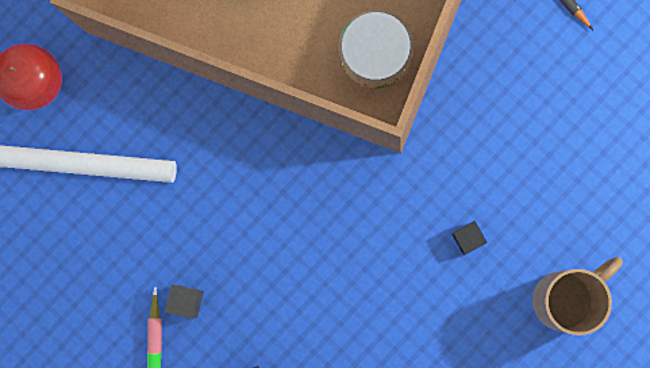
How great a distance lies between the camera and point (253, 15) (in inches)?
45.01

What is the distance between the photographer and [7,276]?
1136 mm

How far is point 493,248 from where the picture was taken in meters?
1.094

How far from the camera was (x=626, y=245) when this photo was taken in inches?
42.62

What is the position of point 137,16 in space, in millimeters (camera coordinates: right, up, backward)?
(-222, 197, -1154)

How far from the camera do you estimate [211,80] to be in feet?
3.746

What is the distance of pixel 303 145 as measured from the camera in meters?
1.125

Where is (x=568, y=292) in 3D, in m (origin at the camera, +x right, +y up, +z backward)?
(0.274, -0.123, -1.078)

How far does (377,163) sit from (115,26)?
326 millimetres

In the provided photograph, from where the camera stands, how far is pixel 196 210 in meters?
1.127

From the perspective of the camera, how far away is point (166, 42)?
3.368ft

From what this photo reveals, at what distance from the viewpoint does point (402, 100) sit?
111.8cm

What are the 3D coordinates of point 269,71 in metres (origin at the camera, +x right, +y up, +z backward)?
(-0.064, 0.132, -1.135)
